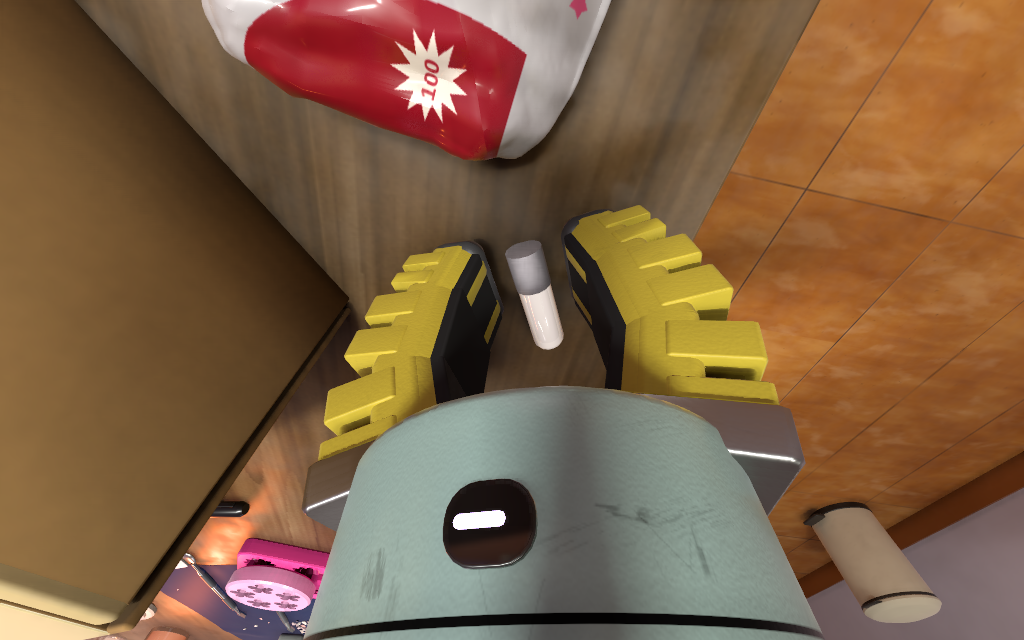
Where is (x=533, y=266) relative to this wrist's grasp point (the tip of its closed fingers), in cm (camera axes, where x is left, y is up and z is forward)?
(-0.1, 0.7, 0.6)

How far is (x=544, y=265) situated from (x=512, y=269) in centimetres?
1.1

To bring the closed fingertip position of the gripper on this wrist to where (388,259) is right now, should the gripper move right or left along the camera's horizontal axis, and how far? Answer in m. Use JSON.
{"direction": "left", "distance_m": 0.053}

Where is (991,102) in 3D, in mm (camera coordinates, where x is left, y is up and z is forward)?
(-968, 439, 728)

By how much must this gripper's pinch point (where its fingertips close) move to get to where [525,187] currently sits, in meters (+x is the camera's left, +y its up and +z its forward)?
(0.002, 0.033, 0.002)

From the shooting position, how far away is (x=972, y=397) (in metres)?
1.218

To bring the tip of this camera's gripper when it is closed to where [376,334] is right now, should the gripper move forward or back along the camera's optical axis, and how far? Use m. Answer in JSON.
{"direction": "back", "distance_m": 0.027}

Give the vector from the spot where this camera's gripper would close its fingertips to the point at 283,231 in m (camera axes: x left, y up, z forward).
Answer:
(0.088, 0.021, 0.011)

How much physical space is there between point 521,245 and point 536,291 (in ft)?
0.057

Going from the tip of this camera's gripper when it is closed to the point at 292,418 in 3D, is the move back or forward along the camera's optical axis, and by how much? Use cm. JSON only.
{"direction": "forward", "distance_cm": 7.7}

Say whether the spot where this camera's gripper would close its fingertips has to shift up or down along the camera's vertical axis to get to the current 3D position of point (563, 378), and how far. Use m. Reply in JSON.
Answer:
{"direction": "down", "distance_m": 0.039}

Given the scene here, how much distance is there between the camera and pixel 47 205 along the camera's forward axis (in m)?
0.075

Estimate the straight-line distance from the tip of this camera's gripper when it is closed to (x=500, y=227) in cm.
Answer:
2.6

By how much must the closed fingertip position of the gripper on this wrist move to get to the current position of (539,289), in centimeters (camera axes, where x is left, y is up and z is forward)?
(-0.4, 0.0, 1.1)

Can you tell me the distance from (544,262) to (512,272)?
0.039ft

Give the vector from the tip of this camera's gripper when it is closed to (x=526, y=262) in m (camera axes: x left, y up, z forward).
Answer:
(0.001, 0.008, 0.004)

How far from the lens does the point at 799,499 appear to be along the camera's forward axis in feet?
5.327

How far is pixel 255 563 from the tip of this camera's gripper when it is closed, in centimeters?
34.3

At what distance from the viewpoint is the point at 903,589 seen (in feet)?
4.465

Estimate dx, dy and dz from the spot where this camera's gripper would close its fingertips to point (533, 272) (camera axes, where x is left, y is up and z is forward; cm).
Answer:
(-0.1, 0.5, 0.7)
